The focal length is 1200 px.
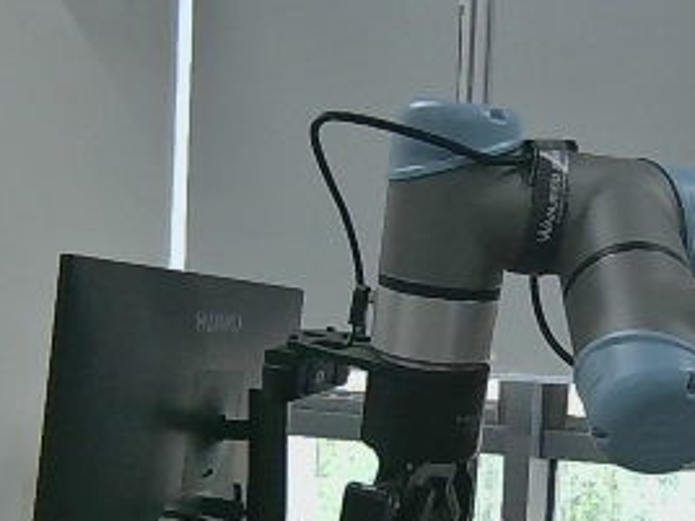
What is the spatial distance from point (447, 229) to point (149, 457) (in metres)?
0.55

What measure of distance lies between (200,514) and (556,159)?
26.55 inches

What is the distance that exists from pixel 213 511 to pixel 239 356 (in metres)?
0.17

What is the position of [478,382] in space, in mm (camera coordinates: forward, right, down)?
(714, 78, 72)

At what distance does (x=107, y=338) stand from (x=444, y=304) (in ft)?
1.47

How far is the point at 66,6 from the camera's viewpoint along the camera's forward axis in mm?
2573

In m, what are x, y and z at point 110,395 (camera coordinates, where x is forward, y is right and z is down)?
(1.062, -0.202, 0.117)

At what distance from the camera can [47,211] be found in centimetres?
252.3

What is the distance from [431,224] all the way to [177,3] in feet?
7.58

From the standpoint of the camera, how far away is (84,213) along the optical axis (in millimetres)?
2612

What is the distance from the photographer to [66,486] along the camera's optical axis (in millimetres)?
1009

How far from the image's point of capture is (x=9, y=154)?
95.95 inches

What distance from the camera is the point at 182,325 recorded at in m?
1.18

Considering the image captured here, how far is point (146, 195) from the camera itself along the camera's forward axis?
2.79m

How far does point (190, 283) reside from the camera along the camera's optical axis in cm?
119.2

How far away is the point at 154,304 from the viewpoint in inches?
44.39

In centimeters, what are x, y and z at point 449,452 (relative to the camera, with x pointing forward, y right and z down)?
(71.5, 6.1, 11.5)
